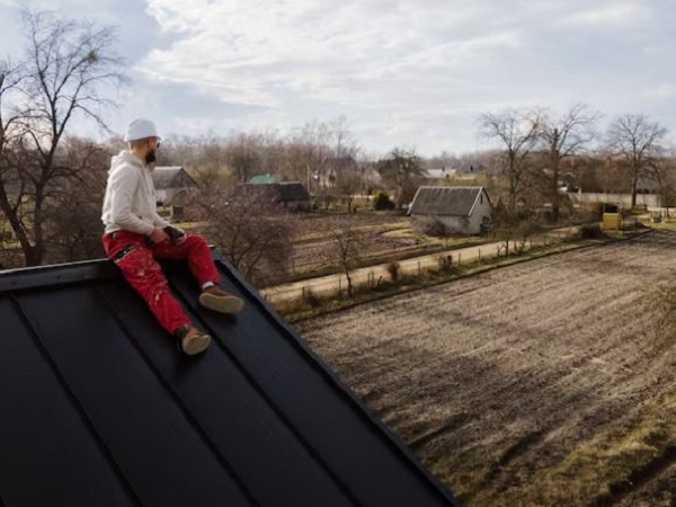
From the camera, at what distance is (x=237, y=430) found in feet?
8.95

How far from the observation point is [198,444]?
2.57 metres

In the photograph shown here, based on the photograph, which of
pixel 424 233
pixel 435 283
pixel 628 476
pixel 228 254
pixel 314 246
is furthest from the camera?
pixel 424 233

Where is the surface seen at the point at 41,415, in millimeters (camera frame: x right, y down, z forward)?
(-1186, 646, 2389)

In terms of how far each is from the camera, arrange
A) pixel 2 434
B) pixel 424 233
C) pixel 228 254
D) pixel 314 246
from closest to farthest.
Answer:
pixel 2 434, pixel 228 254, pixel 314 246, pixel 424 233

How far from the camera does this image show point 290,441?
9.19ft

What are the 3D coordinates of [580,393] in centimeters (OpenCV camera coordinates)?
(511, 296, 1334)

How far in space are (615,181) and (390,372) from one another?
51.3m

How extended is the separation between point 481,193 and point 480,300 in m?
17.5

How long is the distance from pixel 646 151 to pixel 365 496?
196ft

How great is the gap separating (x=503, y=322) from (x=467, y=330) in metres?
1.49

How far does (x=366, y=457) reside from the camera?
290cm

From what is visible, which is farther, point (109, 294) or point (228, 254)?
point (228, 254)

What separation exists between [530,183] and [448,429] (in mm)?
33608

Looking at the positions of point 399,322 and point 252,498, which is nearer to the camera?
point 252,498

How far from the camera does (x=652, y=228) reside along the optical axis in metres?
41.3

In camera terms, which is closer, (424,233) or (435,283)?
(435,283)

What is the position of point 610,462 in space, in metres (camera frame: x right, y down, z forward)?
(4.45, 3.43, 10.40)

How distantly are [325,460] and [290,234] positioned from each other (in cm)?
1603

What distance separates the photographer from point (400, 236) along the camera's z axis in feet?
122

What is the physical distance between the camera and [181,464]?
96.6 inches

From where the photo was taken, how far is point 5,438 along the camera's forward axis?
223cm

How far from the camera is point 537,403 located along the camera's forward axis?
12.8 m
